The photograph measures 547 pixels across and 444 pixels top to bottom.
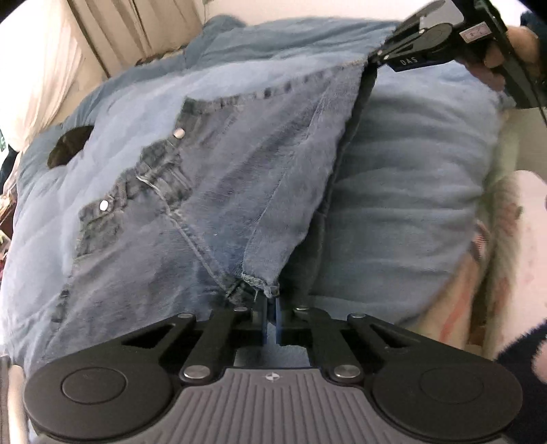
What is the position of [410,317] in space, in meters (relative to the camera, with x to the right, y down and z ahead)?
(0.106, 0.064, 0.165)

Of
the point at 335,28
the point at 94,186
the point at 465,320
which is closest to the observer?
the point at 465,320

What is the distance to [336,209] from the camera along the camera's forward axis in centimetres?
21.6

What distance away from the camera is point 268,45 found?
0.849 metres

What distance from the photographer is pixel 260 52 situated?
875 mm

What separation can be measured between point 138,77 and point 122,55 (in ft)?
1.089

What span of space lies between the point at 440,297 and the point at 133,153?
1.806 feet

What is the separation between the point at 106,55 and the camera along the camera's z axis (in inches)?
40.19

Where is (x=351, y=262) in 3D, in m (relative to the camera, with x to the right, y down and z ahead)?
(0.064, 0.023, 0.195)

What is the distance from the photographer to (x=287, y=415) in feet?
0.149

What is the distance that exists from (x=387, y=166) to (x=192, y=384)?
240mm

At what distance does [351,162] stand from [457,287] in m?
0.156

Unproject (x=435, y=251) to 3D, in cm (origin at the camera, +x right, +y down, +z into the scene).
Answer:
(13.7, 1.5, 17.9)

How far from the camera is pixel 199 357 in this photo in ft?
0.214

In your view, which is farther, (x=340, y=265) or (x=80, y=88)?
(x=80, y=88)

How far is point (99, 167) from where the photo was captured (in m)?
0.488

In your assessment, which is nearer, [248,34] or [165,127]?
[165,127]

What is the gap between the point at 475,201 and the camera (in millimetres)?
195

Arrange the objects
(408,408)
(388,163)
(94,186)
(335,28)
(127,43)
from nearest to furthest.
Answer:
1. (408,408)
2. (388,163)
3. (94,186)
4. (335,28)
5. (127,43)

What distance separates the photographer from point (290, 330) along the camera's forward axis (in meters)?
0.093

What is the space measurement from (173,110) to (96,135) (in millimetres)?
441

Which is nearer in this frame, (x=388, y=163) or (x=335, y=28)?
(x=388, y=163)

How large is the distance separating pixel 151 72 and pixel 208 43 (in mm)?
365
